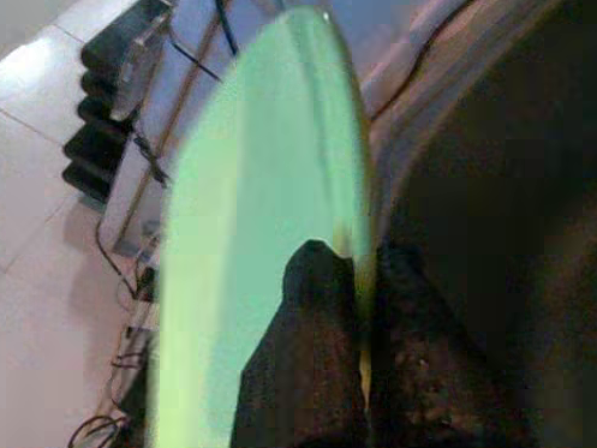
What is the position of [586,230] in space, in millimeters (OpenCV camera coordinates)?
(236, 5, 383)

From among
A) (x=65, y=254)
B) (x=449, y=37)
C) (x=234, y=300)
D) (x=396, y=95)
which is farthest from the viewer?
(x=65, y=254)

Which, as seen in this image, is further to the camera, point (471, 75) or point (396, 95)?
point (396, 95)

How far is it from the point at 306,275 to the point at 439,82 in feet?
1.229

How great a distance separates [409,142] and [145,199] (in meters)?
0.509

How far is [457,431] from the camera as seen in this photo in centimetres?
5.6

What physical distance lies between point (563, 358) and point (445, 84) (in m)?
0.235

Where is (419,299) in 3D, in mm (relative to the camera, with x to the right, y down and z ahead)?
(18, 11, 72)

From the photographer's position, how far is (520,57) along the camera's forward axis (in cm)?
33.9

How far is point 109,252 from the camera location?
917mm

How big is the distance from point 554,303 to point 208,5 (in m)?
0.413

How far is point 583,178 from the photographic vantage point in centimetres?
37.5

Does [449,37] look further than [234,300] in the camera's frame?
Yes

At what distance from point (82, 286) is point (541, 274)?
2.506 feet

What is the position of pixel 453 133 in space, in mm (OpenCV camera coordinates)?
(124, -72, 381)

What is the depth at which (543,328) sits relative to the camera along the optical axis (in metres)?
0.371

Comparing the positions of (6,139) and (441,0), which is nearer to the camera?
(441,0)

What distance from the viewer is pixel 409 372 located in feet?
0.204

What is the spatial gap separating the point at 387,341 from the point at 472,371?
0.013 meters

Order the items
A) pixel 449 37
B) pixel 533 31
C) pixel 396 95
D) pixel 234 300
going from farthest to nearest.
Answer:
pixel 396 95, pixel 449 37, pixel 533 31, pixel 234 300

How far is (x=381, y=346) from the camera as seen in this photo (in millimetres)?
70

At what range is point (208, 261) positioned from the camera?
0.210 m

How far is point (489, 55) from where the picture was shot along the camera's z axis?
0.356 meters
